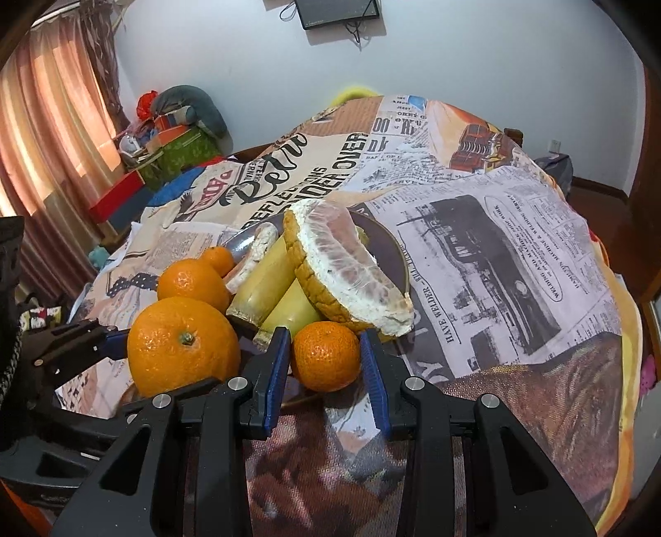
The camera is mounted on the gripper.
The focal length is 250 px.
- direct distance the surface at [219, 277]–the surface at [210, 92]: 173 cm
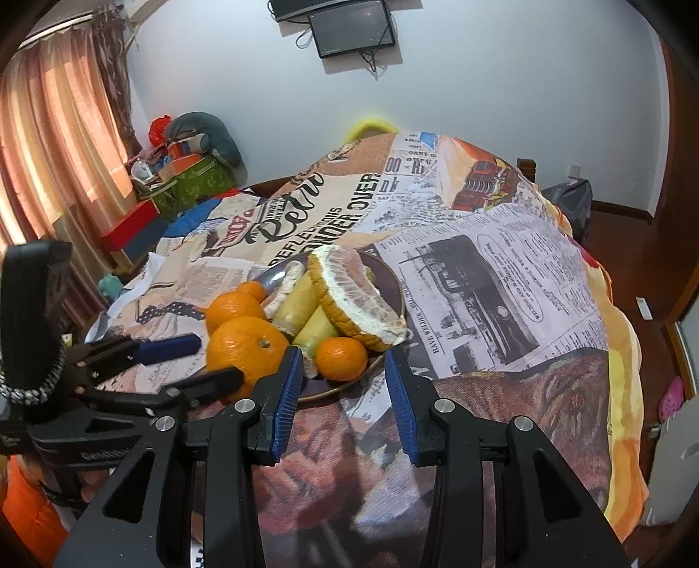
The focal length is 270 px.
- direct distance the surface at [435, 419]–the surface at [260, 343]: 13 cm
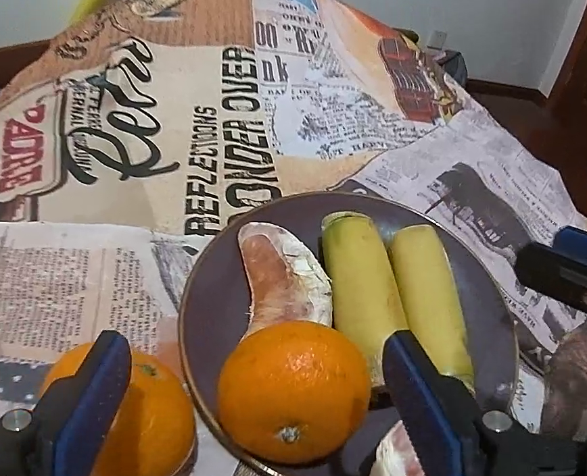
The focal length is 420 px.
- direct distance the surface at [203, 165]–the surface at [2, 254]: 16 cm
